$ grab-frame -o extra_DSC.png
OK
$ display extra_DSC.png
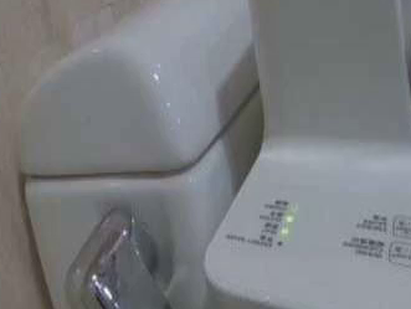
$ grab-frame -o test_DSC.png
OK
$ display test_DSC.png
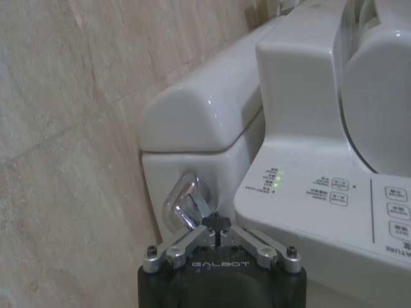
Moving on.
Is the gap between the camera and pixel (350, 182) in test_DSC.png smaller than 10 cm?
no
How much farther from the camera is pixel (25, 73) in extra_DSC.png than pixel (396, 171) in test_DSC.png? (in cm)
9.5 cm
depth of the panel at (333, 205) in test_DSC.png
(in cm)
15.9 cm
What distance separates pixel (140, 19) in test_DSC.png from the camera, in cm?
30.1 cm
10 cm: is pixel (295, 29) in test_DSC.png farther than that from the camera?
yes
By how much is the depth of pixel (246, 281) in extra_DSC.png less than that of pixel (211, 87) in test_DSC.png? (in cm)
8.1 cm
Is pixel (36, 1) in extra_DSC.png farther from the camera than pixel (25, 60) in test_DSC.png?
yes
